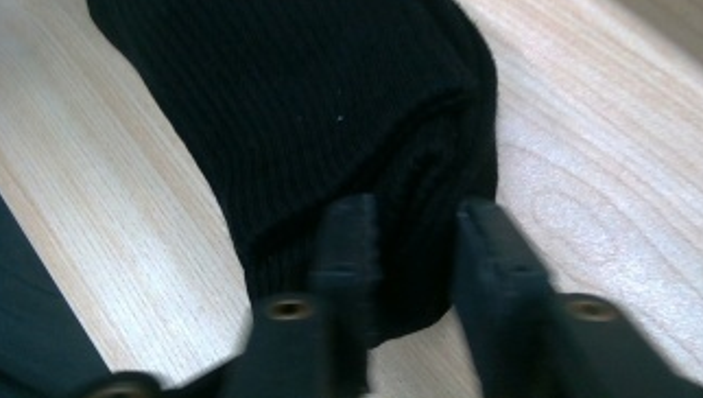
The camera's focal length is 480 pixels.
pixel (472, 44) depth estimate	118mm
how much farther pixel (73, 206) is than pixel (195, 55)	40mm
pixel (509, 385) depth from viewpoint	76mm
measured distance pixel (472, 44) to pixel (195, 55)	73mm
